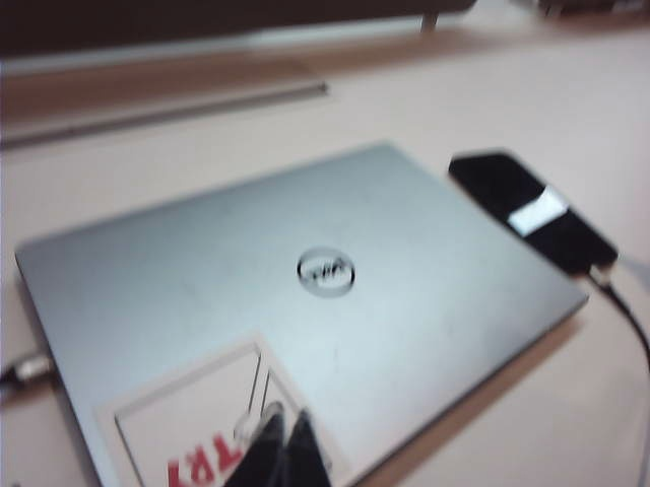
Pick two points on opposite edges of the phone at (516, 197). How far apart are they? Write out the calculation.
Actual size: about 17.0 cm
Endpoints: (462, 155), (604, 265)
Size in the image = sqrt((604 - 462)^2 + (265 - 155)^2) = 180 px
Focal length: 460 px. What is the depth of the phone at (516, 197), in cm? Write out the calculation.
Distance from the camera = focal length * actual size / size in the image = 460 * 17.0 / 180 = 43.4 cm
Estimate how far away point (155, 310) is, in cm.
27.1
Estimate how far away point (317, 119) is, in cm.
51.4
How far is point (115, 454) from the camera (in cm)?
21.1
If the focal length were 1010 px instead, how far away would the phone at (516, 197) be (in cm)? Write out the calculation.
Distance from the camera = focal length * actual size / size in the image = 1010 * 17.0 / 180 = 95.4 cm
